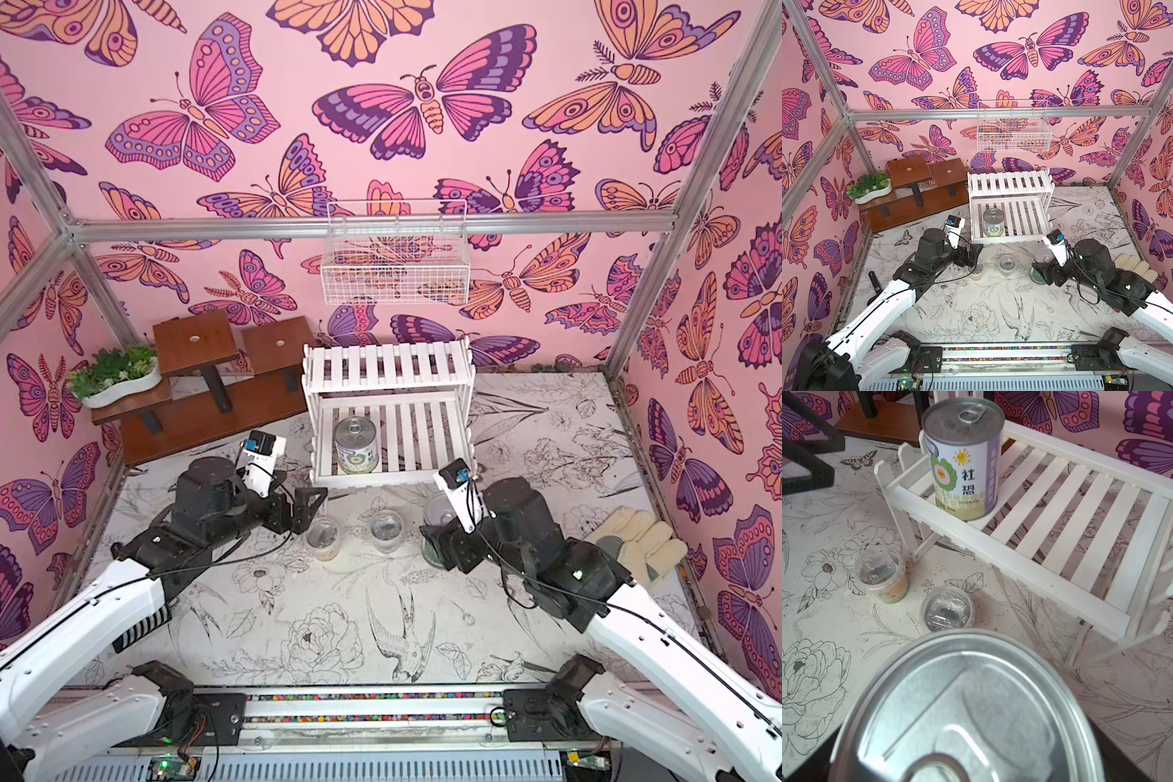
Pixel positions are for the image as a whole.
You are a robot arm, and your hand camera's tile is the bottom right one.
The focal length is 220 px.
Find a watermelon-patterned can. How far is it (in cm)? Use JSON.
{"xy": [966, 713], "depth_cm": 6.9}
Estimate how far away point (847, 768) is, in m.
0.061
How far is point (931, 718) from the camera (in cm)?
6.9
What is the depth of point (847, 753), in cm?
6.3
